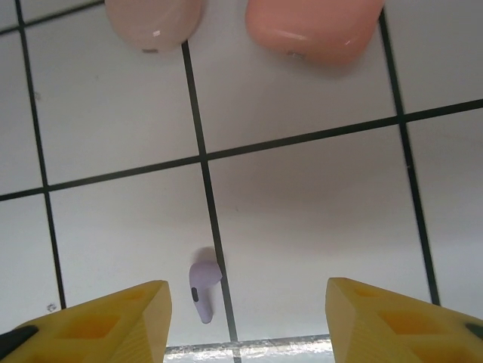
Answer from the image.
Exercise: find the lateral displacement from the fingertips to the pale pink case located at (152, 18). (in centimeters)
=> 4.6 cm left to line up with the pale pink case located at (152, 18).
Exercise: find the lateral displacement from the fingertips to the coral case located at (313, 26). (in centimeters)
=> 2.9 cm right to line up with the coral case located at (313, 26).
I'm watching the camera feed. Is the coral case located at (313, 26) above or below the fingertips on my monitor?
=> The coral case located at (313, 26) appears above the fingertips in the 2D image.
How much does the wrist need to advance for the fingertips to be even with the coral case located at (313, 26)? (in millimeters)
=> 78 mm from the fingertips.
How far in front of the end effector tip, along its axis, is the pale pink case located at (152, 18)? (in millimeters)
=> 97 mm in the pointing direction.
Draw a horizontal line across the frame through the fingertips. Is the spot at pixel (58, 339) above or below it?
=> In the frame, the spot at pixel (58, 339) is below the fingertips.
